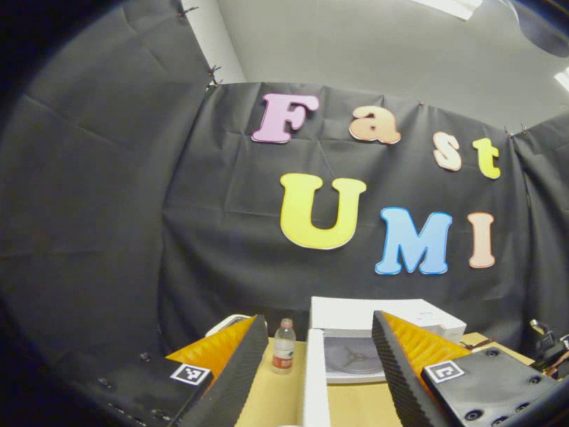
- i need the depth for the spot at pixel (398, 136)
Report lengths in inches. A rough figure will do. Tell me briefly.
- The z-distance from the camera to the spot at pixel (398, 136) is 37 in.
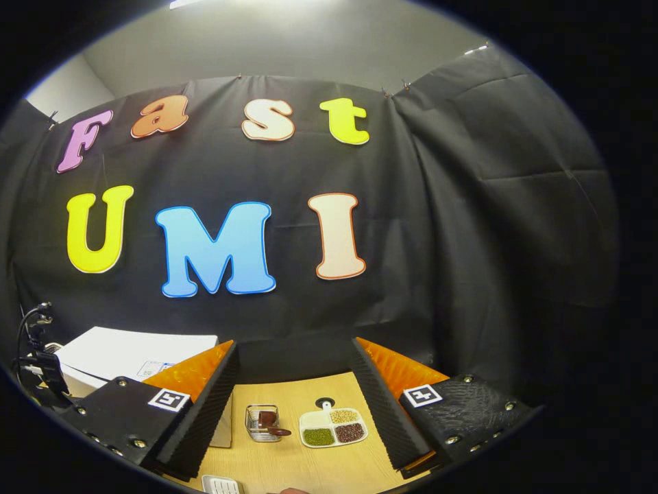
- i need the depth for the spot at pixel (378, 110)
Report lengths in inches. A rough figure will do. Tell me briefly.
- The z-distance from the camera to the spot at pixel (378, 110) is 29 in.
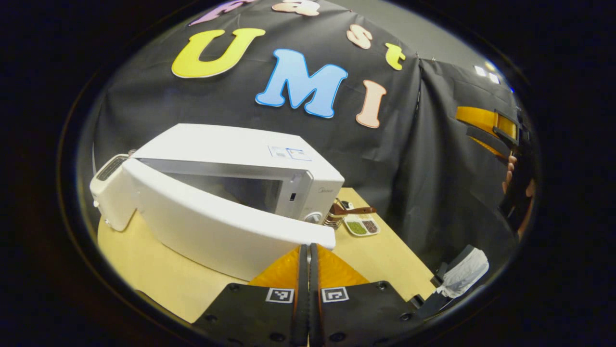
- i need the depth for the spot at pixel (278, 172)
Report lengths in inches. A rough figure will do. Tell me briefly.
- The z-distance from the camera to the spot at pixel (278, 172) is 11 in.
